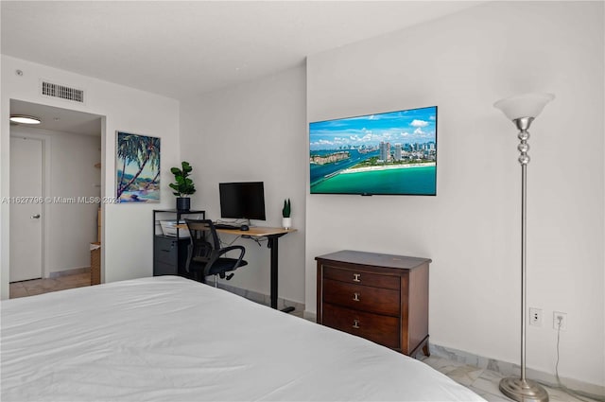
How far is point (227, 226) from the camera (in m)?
3.830
